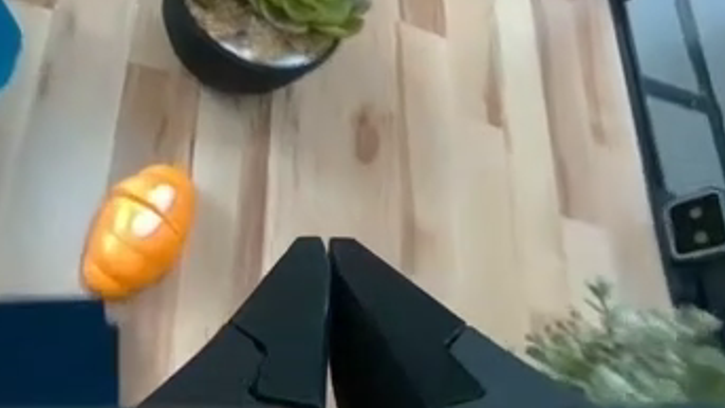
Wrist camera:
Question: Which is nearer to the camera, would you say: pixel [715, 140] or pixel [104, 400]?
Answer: Pixel [104, 400]

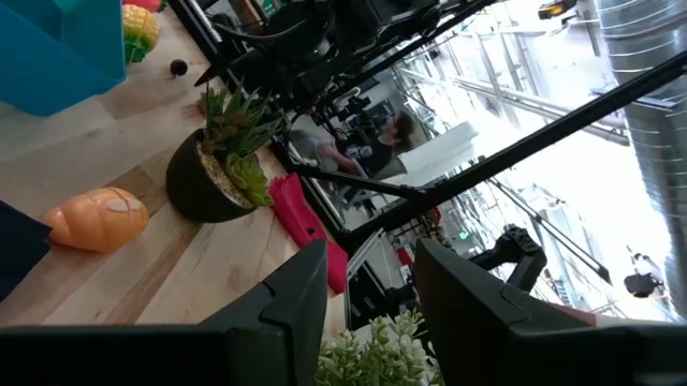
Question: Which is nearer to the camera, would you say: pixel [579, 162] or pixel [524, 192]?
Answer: Pixel [579, 162]

